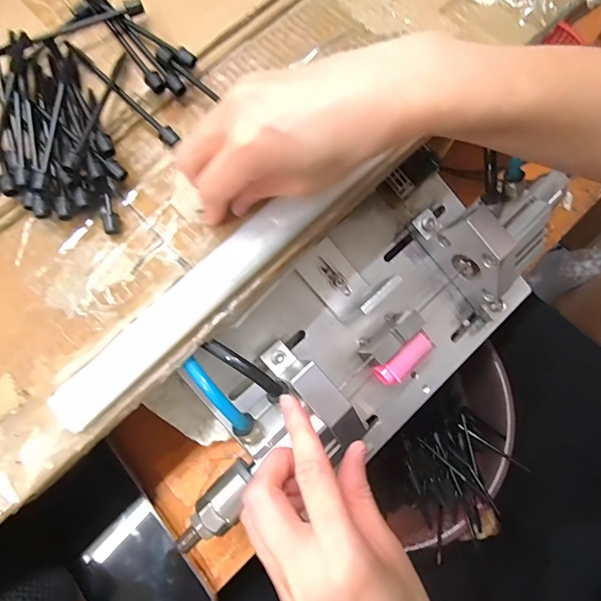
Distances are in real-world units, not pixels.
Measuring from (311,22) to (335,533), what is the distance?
12.95 inches

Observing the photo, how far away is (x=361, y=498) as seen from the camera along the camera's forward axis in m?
0.208

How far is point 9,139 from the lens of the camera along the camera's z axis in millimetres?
251

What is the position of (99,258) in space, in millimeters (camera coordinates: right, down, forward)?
(-125, -26, 251)

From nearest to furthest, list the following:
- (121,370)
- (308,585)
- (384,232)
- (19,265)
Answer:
(308,585) < (121,370) < (19,265) < (384,232)

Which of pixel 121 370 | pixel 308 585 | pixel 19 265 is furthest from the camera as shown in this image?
pixel 19 265

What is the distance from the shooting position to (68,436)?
217 mm

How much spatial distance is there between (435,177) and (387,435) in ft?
0.739

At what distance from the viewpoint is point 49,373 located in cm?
23.1

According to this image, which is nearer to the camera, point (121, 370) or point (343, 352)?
point (121, 370)

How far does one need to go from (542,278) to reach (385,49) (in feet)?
2.305

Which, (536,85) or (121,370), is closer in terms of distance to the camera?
(536,85)

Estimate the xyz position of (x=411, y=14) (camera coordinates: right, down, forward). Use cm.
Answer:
(8.2, -21.1, 29.7)

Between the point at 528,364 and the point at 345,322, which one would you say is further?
the point at 528,364

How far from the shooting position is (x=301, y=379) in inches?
9.71

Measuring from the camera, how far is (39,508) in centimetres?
46.2

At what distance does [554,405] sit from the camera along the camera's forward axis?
475mm

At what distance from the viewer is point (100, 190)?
256 millimetres

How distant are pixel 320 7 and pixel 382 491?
51.5 cm

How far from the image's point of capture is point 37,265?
251 millimetres

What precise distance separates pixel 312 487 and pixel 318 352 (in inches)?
5.53

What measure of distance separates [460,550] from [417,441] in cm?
13.6

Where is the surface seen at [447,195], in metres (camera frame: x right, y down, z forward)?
(0.130, -0.094, 0.358)
